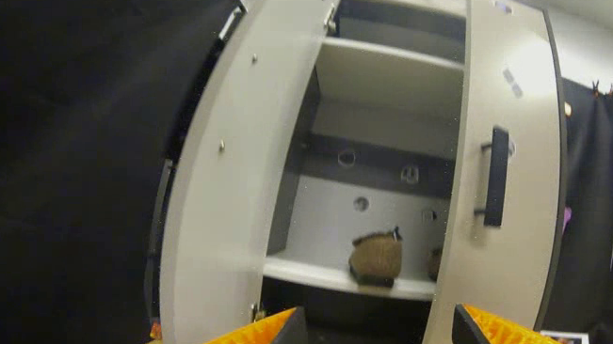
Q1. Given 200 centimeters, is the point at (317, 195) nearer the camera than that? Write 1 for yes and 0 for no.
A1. 1

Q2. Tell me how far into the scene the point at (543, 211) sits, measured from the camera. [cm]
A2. approx. 32.1 centimeters

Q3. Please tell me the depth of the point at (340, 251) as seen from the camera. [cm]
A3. approx. 62.8 centimeters

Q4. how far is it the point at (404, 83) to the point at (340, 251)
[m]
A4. approx. 0.417 meters

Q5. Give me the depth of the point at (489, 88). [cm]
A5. approx. 34.4 centimeters

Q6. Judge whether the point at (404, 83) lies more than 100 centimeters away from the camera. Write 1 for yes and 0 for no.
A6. 0

